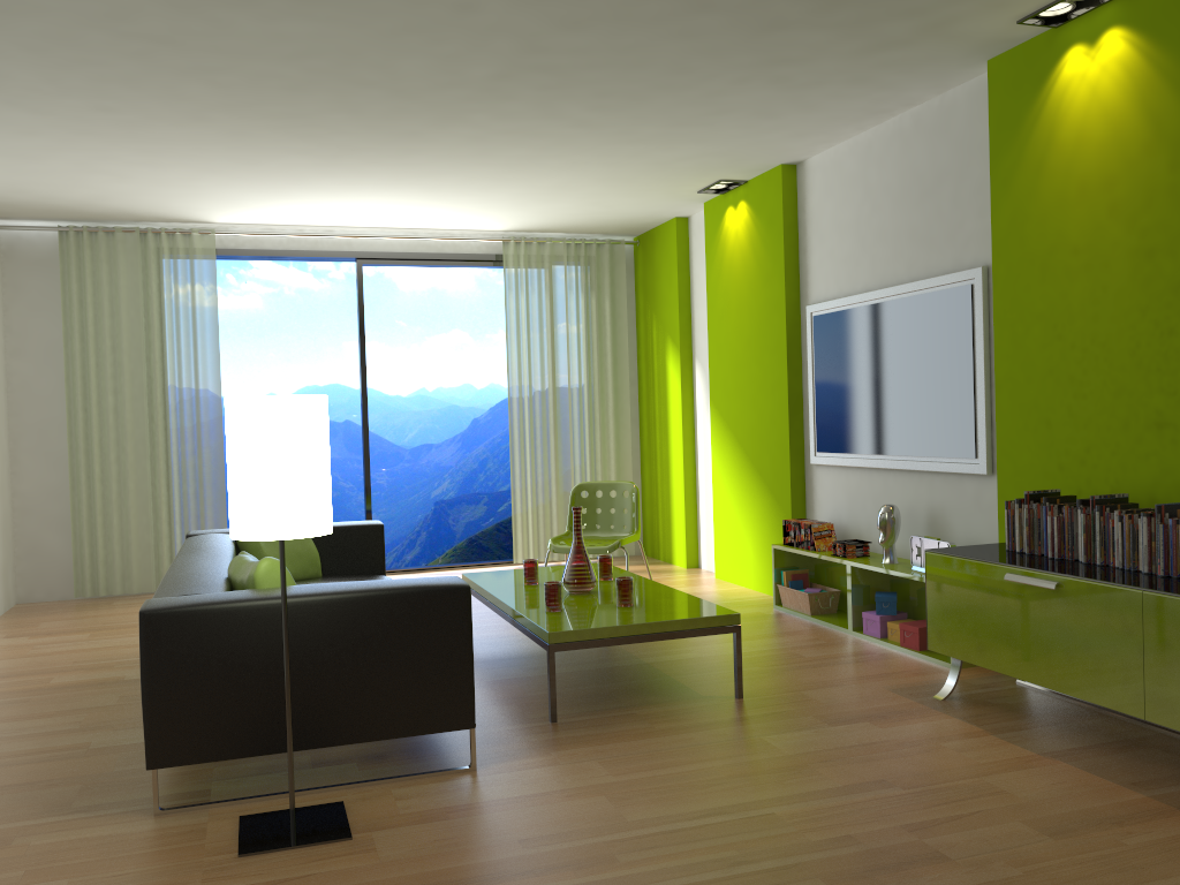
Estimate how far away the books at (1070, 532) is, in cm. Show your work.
Edges: (1070, 504), (1070, 560)
Physical size: about 20.4 cm
Apparent size = 560 - 504 = 56 px
Focal length: about 1020 px
Depth = focal length * physical size / apparent size = 1020 * 20.4 / 56 = 371.6 cm
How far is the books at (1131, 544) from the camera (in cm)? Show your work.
Edges: (1130, 511), (1130, 571)
Physical size: about 20.4 cm
Apparent size = 571 - 511 = 60 px
Depth = focal length * physical size / apparent size = 1020 * 20.4 / 60 = 346.8 cm
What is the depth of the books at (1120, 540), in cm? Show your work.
Edges: (1126, 501), (1124, 569)
Physical size: about 24.0 cm
Apparent size = sqrt((1126 - 1124)^2 + (569 - 501)^2) = 68 px
Depth = focal length * physical size / apparent size = 1020 * 24.0 / 68 = 360.0 cm
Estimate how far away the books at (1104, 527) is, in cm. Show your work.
Edges: (1109, 494), (1109, 565)
Physical size: about 25.4 cm
Apparent size = 565 - 494 = 71 px
Depth = focal length * physical size / apparent size = 1020 * 25.4 / 71 = 364.9 cm
